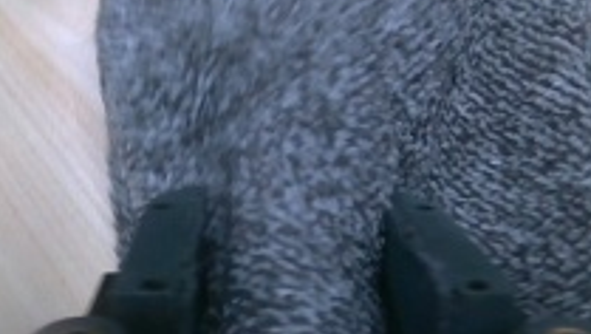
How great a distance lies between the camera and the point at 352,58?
10.2 cm

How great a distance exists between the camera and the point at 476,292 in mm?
70

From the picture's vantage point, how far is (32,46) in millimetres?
155

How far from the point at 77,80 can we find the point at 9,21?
0.088ft

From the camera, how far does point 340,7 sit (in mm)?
106

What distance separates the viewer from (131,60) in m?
0.108

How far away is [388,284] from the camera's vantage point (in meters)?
0.084

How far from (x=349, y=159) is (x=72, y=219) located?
0.078 meters

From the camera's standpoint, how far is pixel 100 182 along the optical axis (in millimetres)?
143

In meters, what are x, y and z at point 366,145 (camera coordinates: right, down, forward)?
(0.010, -0.003, 0.094)

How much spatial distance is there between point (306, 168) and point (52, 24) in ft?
0.330

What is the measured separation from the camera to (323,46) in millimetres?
103

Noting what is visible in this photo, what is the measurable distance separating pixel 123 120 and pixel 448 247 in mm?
57

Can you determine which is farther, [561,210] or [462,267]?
[561,210]

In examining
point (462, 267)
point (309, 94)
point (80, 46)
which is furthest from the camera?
point (80, 46)

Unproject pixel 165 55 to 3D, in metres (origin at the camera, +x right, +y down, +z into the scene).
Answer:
(-0.023, -0.019, 0.107)

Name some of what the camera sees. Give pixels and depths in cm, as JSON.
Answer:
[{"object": "cloth", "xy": [343, 77], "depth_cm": 10.0}]

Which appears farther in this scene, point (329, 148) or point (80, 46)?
point (80, 46)
